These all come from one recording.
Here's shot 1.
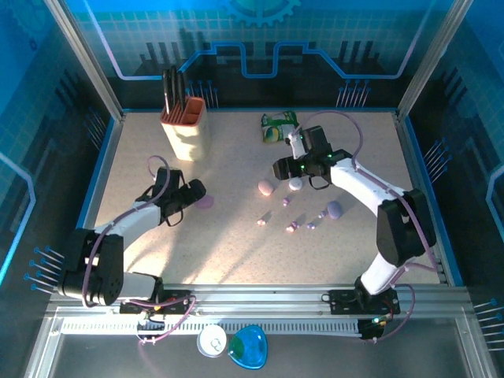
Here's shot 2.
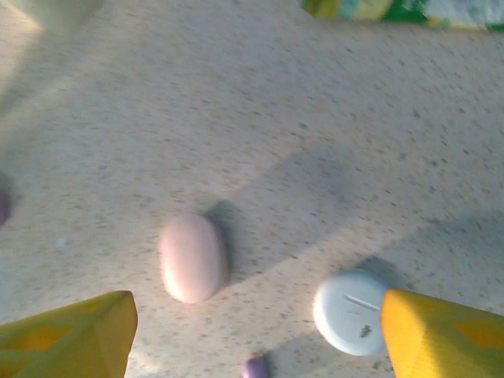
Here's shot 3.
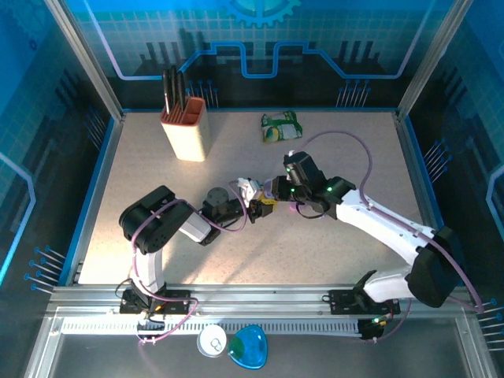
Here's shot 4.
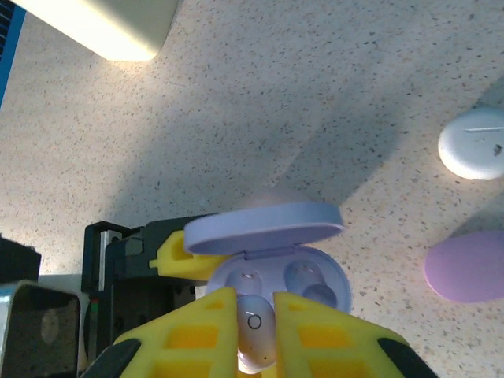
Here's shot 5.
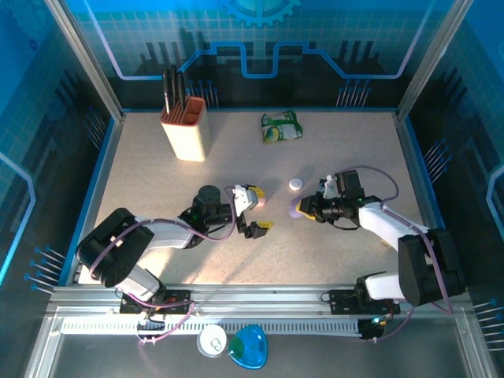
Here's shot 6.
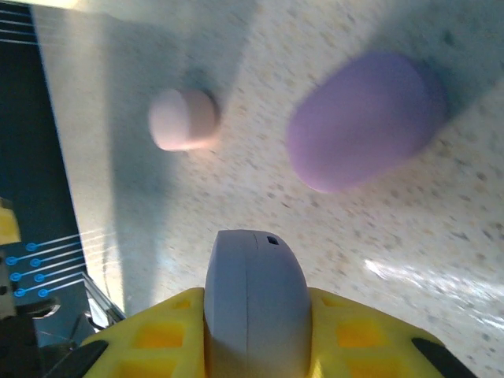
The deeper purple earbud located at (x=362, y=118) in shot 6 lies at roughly 10.2 cm from the camera.
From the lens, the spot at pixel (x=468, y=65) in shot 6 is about 9.9 cm away.
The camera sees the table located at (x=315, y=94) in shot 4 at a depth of 28.0 cm.
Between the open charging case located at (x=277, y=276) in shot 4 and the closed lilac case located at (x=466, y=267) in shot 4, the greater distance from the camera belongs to the closed lilac case.
